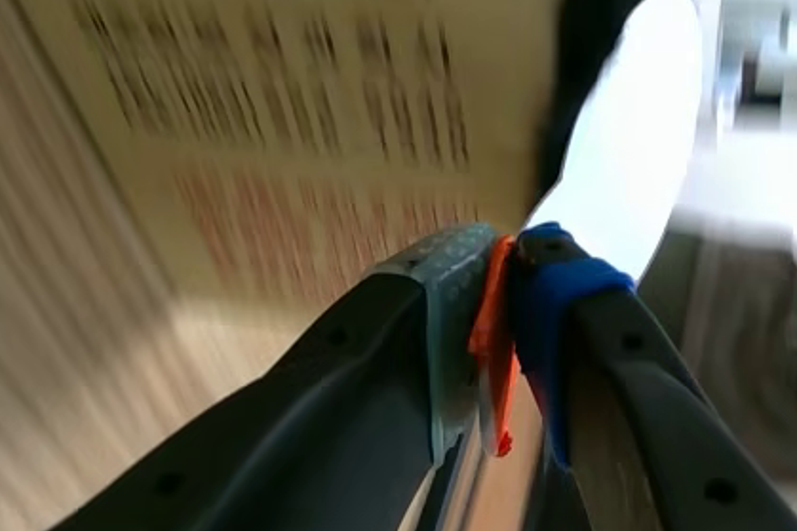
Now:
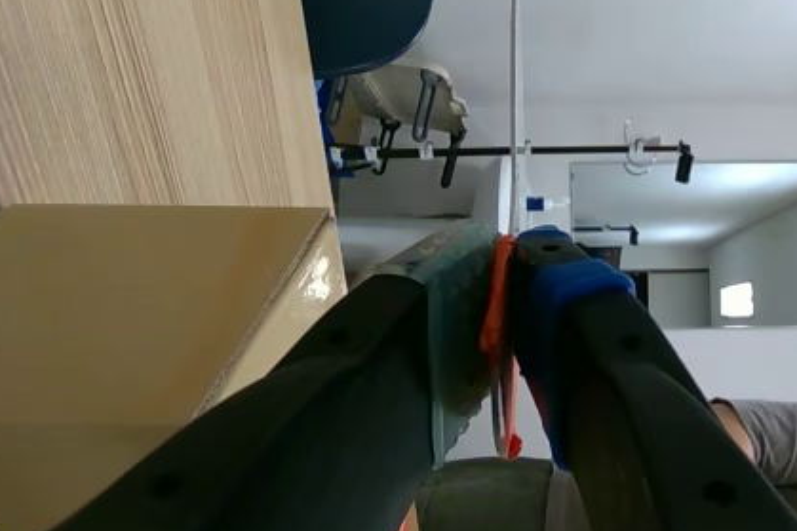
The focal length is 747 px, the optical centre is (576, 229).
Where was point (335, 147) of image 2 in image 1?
out of view
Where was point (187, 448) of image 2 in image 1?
on the gripper
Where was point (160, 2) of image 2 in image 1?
out of view
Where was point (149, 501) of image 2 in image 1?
on the gripper
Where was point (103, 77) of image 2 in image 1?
out of view
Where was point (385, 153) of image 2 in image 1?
out of view
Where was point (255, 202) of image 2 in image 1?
out of view
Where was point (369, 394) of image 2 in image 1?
on the gripper
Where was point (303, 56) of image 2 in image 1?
out of view
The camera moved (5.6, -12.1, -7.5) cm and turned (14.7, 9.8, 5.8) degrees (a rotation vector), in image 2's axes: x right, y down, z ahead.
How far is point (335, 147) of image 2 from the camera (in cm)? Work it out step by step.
Match in image 1: out of view, so can't triangulate
Estimated depth ≈ 201.9 cm
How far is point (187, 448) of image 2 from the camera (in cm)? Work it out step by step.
Match in image 1: it moves with the camera, so can't triangulate
Estimated depth ≈ 6.7 cm
